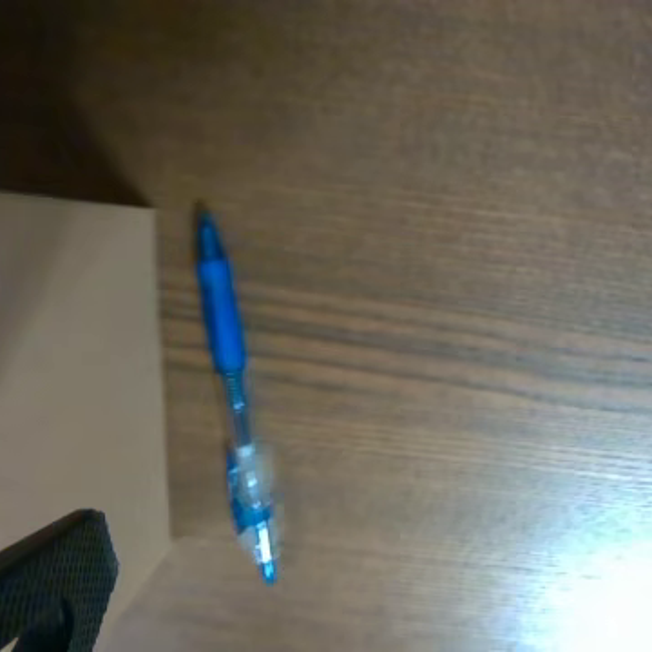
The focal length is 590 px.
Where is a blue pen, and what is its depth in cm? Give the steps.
Position in the image: (249, 471)
Edge pixels: (212, 221), (263, 576)
Span in pixels = √((263 - 212)² + (576 - 221)²) = 359 px
Real span ≈ 14.1 cm
Depth = focal length × real span / span in pixels = 590 × 14.1 / 359 = 23.2 cm
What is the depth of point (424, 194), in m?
0.21
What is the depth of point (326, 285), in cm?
22.0
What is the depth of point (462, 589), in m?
0.24
